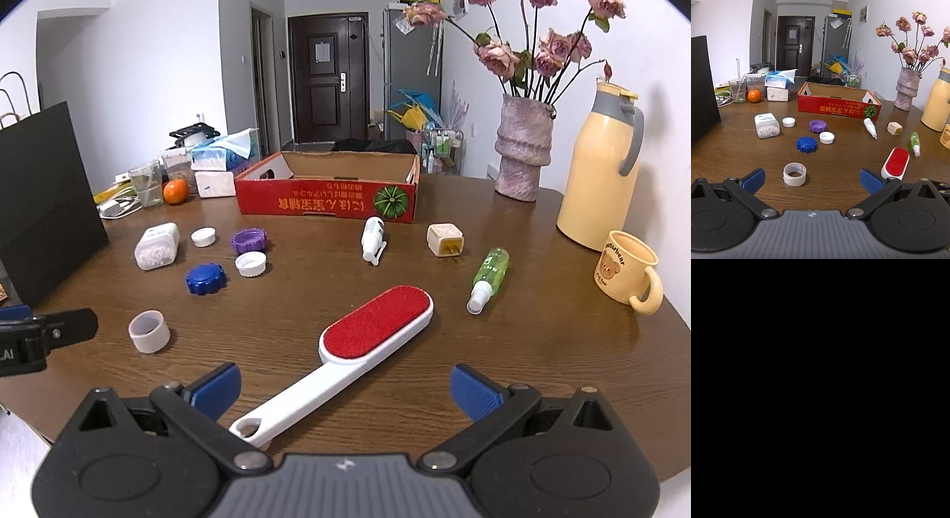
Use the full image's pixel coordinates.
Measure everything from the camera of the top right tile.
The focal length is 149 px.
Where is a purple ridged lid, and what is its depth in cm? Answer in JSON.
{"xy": [818, 125], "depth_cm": 47.7}
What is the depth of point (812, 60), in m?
4.482
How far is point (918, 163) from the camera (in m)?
0.355
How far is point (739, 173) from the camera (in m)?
0.295
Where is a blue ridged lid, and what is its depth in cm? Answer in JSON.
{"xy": [806, 144], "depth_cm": 37.8}
